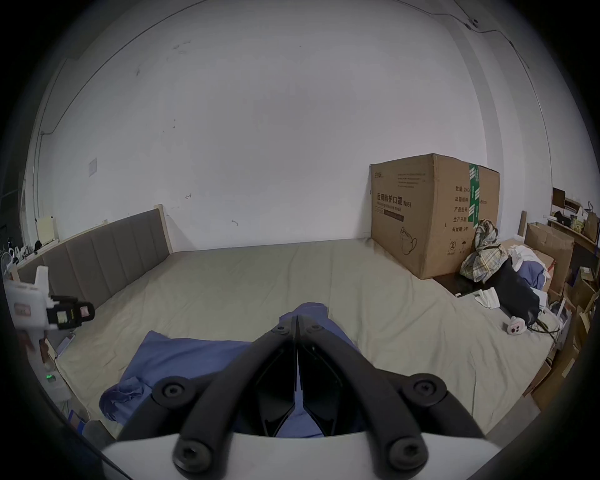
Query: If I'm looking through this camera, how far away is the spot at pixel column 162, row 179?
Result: 100.5 centimetres
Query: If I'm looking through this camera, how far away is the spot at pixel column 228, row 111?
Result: 90.0 centimetres
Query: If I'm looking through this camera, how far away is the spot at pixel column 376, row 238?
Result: 108.3 centimetres
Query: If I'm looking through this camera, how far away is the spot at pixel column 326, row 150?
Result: 100.9 centimetres
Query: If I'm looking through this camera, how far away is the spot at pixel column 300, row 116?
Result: 93.3 centimetres
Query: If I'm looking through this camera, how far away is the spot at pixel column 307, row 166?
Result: 103.9 centimetres
